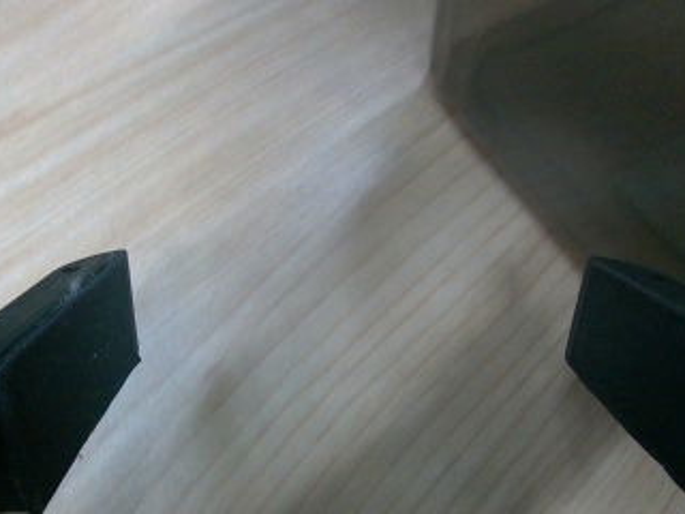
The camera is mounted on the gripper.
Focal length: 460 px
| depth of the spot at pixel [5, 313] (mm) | 63 |
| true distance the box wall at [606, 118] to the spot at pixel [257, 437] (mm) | 146 |
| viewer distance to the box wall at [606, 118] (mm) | 157 |
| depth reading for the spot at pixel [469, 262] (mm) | 135 |
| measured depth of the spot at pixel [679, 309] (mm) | 72 |
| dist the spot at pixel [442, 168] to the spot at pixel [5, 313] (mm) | 121 |
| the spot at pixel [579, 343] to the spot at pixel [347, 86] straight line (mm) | 109 |
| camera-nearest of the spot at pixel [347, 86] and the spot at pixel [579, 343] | spot at pixel [579, 343] |
